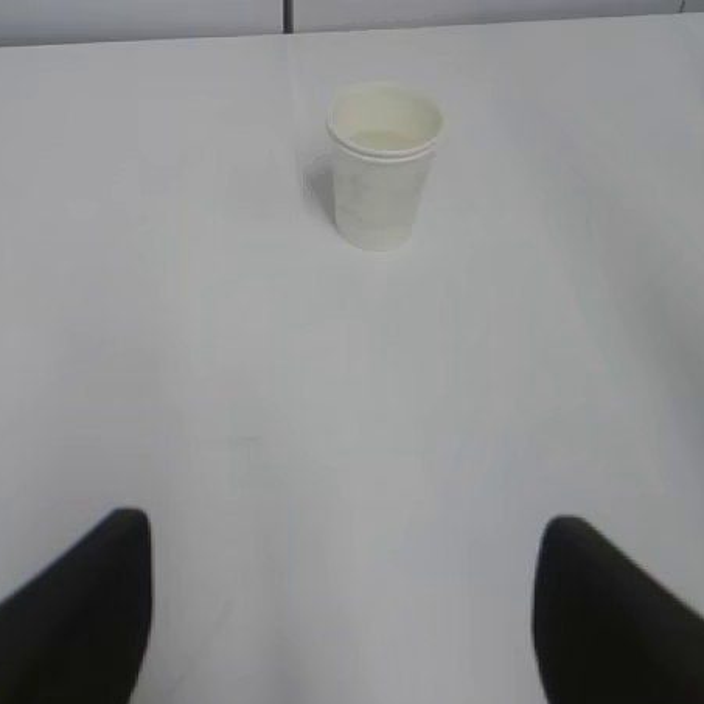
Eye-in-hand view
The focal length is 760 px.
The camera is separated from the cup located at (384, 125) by 19.3 inches.
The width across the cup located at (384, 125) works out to 2.2 inches.
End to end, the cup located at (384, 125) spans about 4.0 inches.
